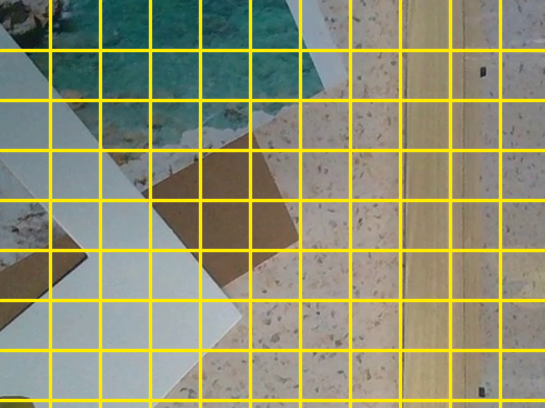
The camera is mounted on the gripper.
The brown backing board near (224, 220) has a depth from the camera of 0.185 m.
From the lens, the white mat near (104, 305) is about 0.162 m away.
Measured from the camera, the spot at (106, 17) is 0.170 m away.
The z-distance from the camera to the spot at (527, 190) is 0.270 m.
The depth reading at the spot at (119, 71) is 0.170 m.
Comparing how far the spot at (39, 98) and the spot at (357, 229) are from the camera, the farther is the spot at (357, 229).
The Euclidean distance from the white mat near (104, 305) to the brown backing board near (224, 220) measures 0.049 m.
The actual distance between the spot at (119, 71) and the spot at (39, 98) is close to 0.026 m.
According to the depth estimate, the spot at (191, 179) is 0.180 m from the camera.
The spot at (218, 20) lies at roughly 0.189 m from the camera.
